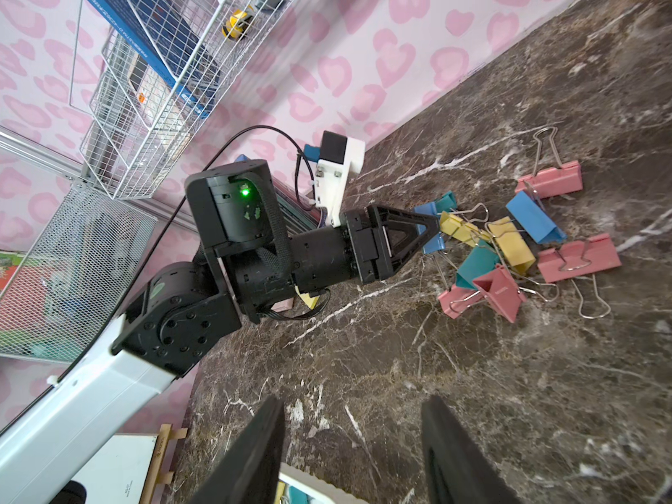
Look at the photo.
[request] How much more must the gripper move forward for its fingers to be level with the pink clip at <494, 284>? Give it in inches. Roughly is fine. Answer in JSON.
[reply] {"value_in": 5}
[request] Identify whether the pink clip at <494, 284> is left or right of the gripper in the image. Answer in JSON.
[reply] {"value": "right"}
